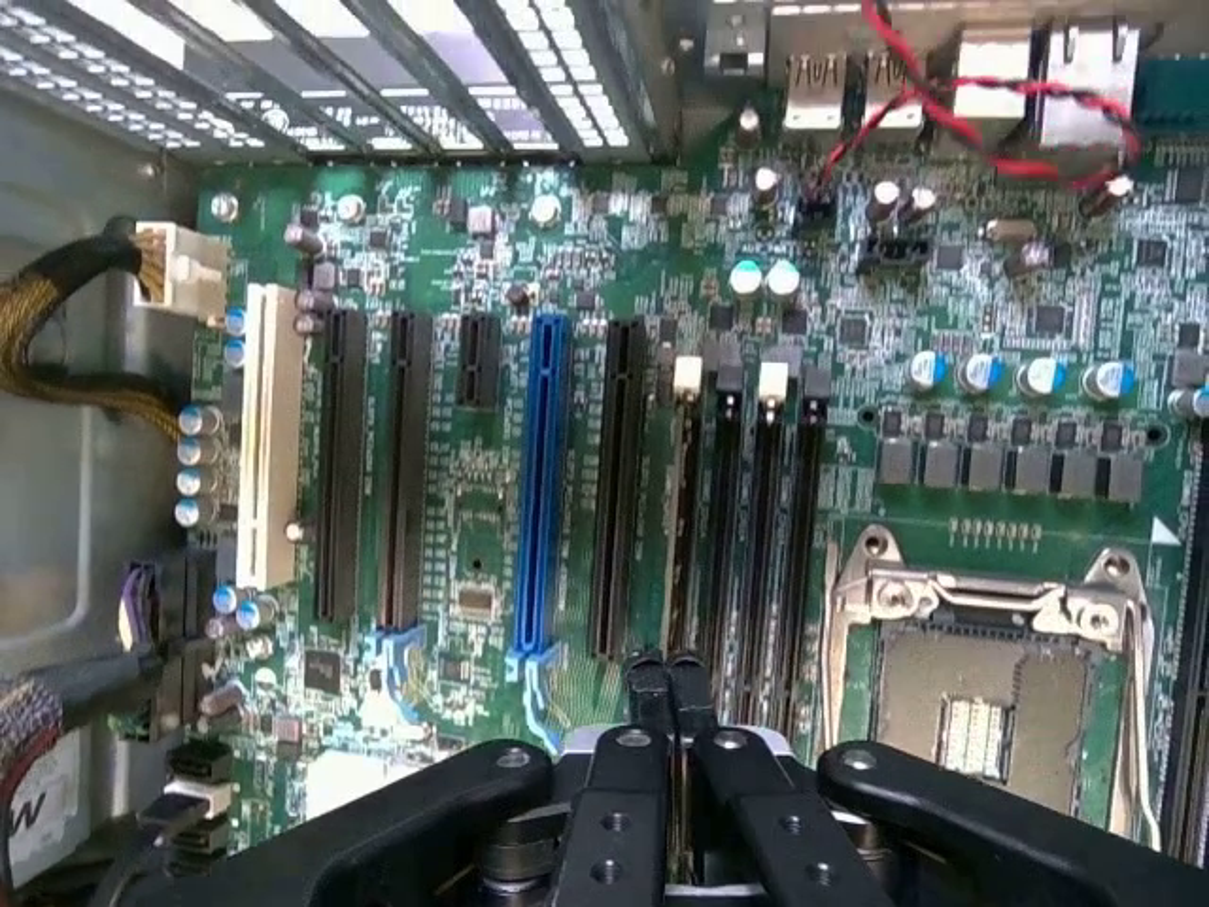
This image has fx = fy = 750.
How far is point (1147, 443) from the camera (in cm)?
17.7
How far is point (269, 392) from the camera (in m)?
0.207
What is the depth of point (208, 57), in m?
0.153
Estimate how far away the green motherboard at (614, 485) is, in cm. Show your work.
True size ≈ 23.6 cm
Endpoints: (298, 489), (1196, 478)
Size in the image = sqrt((1196 - 298)^2 + (489 - 478)^2) = 898 px
Distance = focal length * true size / size in the image = 750 * 23.6 / 898 = 19.7 cm
